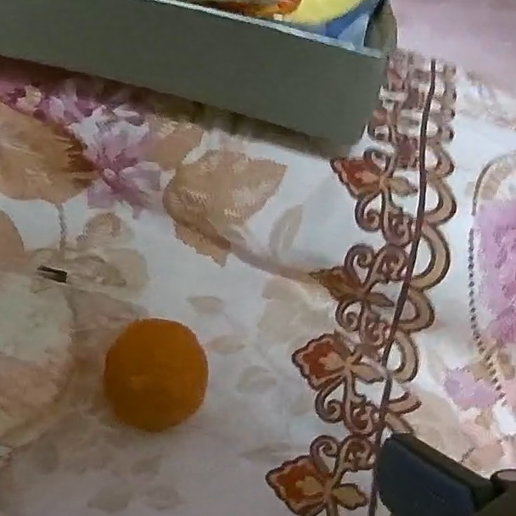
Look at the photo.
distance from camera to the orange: 20 centimetres.
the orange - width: 3 centimetres.
